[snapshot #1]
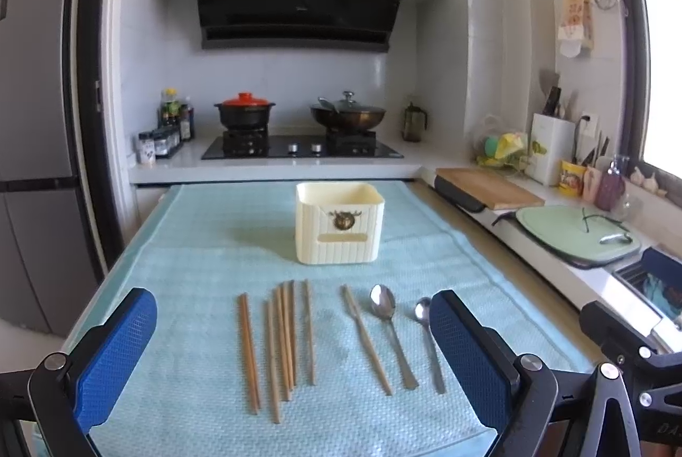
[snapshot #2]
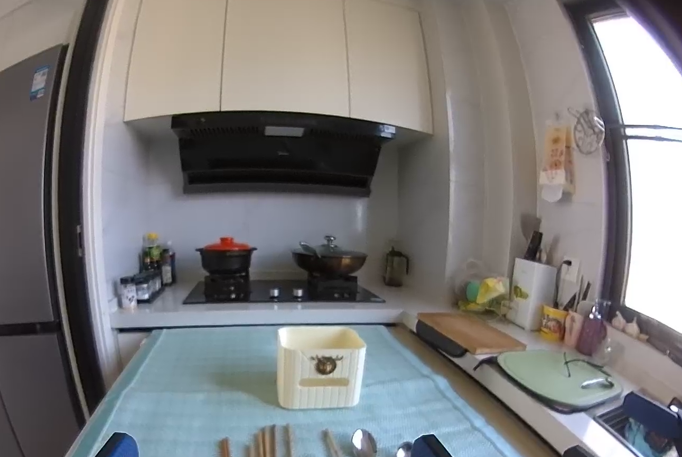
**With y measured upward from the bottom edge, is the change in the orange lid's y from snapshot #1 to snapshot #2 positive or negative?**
negative

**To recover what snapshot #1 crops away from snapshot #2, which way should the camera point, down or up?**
up

